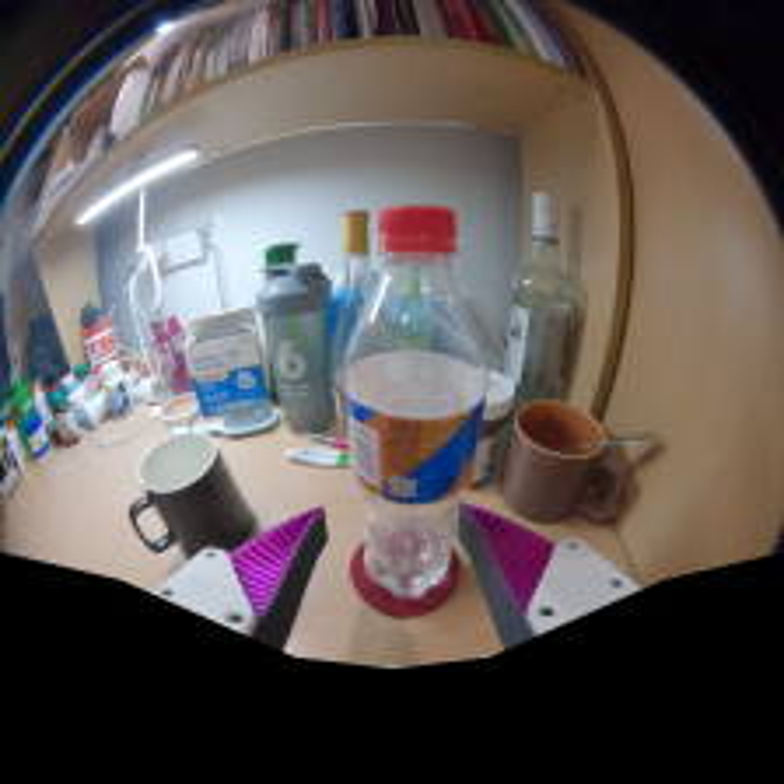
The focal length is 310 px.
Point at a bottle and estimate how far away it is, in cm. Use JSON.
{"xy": [414, 411], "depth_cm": 11.2}
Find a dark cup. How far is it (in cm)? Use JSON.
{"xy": [208, 509], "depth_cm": 21.0}
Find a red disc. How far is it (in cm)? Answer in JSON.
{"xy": [372, 593], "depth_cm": 20.7}
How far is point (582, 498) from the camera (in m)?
0.264
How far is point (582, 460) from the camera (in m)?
0.224
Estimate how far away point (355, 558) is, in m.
0.240
